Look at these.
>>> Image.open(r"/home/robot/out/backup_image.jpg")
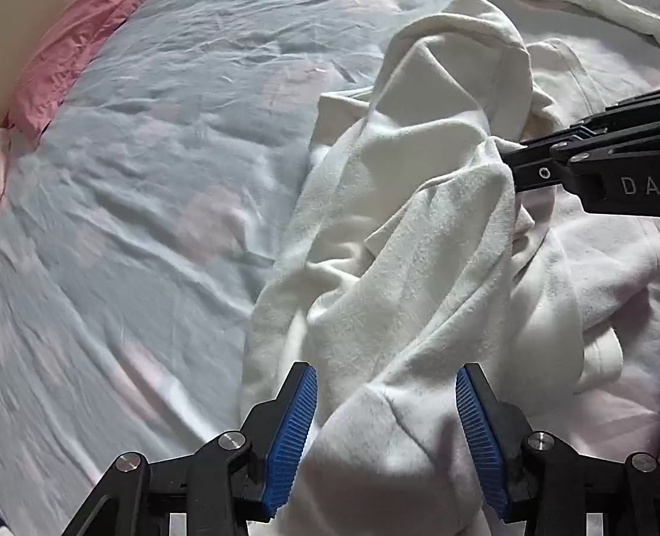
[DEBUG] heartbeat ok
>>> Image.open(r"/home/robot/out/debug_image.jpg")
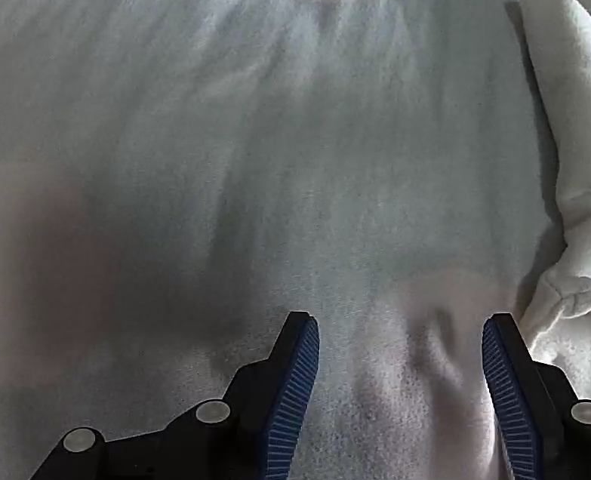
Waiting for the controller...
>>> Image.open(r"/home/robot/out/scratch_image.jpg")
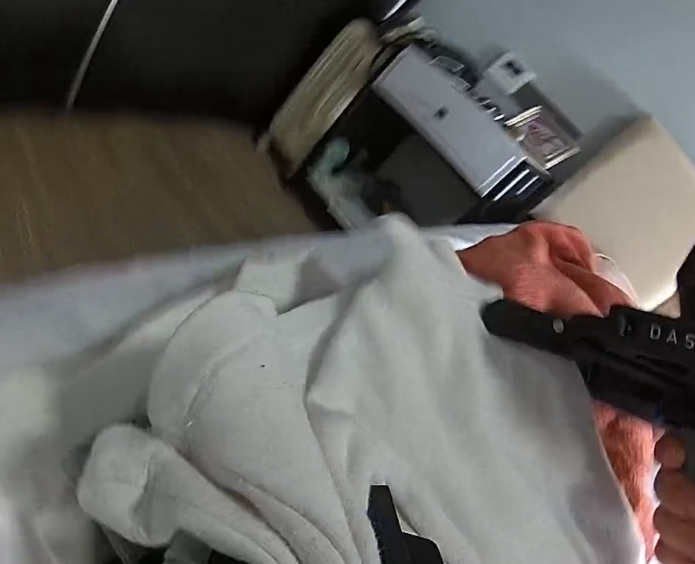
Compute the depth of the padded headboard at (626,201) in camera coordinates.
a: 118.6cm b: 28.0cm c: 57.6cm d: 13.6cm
a

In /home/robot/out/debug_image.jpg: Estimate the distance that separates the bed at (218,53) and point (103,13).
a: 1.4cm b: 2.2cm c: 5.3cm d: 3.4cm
c

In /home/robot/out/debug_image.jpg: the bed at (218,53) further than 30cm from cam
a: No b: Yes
a

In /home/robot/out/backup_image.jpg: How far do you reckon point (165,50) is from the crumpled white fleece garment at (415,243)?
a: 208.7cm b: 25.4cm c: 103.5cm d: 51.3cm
d

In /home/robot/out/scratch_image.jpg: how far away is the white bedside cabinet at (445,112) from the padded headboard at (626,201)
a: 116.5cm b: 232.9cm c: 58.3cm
c

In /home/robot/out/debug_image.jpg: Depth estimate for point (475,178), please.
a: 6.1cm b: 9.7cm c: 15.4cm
c

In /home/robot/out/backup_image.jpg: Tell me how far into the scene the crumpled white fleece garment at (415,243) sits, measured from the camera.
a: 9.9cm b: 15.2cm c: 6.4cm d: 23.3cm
b

